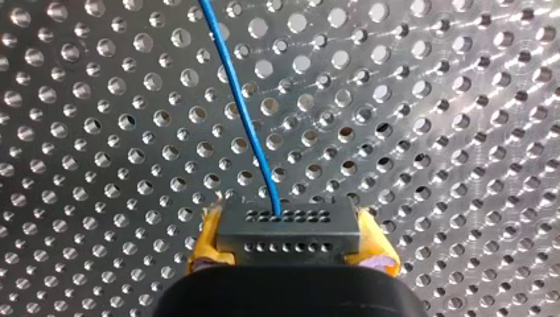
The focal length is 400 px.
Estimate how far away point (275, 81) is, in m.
0.210
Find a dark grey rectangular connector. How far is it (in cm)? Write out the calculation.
Position in the image: (308, 237)
Edge pixels: (218, 232), (359, 232)
Span in the image = 359 - 218 = 141 px
True span ~ 4.0 cm
Depth = focal length * true span / span in the image = 400 * 4.0 / 141 = 11.3 cm
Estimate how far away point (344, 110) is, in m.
0.214
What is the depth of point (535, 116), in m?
0.214
